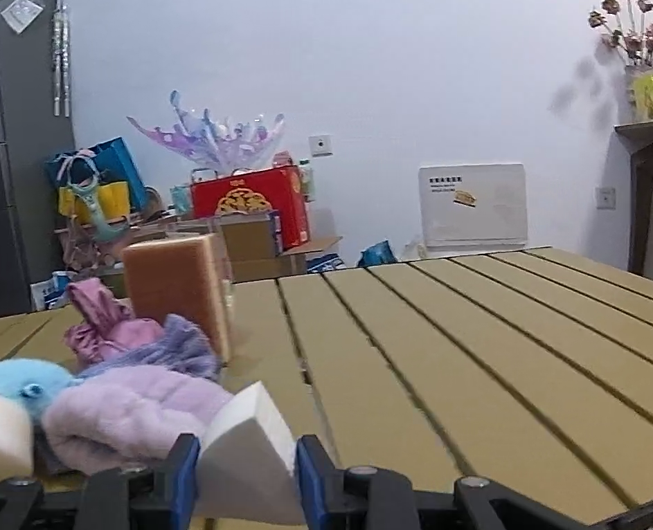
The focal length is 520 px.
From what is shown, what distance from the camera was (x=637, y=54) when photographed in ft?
5.284

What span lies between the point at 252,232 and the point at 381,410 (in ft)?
4.411

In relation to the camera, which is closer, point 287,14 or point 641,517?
point 641,517

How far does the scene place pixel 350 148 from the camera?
82.23 inches

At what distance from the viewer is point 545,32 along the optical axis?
181.0 centimetres

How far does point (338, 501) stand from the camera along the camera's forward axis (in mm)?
88

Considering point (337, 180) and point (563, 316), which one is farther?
point (337, 180)

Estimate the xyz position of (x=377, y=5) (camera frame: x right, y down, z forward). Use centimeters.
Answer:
(24.4, -107.9, 192.7)

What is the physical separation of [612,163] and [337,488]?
220.9 centimetres

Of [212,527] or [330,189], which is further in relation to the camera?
[330,189]

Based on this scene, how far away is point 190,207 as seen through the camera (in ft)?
6.589

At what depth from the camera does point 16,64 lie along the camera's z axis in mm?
1871

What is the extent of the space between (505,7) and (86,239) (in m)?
2.014

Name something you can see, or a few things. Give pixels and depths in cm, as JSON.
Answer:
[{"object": "slatted table", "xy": [489, 380], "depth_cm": 30.9}, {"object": "white foam wedge", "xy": [247, 467], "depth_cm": 11.3}]

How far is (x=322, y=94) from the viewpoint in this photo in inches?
81.07

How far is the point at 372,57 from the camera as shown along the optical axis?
1.983 meters

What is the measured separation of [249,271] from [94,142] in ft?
4.178

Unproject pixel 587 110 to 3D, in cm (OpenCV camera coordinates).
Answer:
(109.3, -65.5, 185.1)
